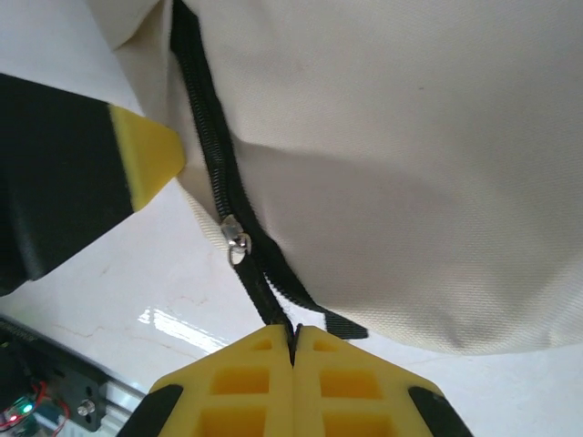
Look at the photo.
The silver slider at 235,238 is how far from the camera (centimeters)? 16.1 cm
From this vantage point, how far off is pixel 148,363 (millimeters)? 286 mm
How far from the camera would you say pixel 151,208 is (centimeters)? 23.8 cm
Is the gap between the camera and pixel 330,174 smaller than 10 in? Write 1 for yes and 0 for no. 1
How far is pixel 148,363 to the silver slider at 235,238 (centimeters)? 18.9 cm
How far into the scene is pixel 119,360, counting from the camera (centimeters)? 29.8 cm
